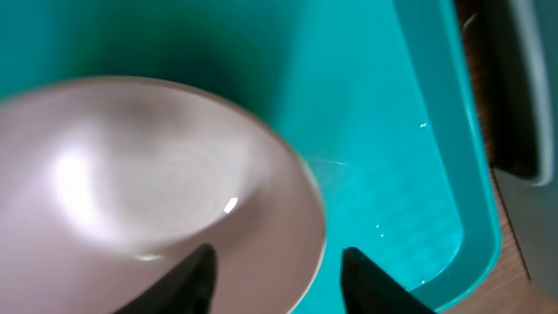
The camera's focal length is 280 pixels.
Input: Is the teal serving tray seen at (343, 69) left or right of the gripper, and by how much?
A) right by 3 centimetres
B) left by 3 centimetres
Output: A) right by 3 centimetres
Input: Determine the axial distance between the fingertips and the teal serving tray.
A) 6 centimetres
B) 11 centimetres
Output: A) 6 centimetres
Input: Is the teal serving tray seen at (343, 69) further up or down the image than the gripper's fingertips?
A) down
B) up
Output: B) up
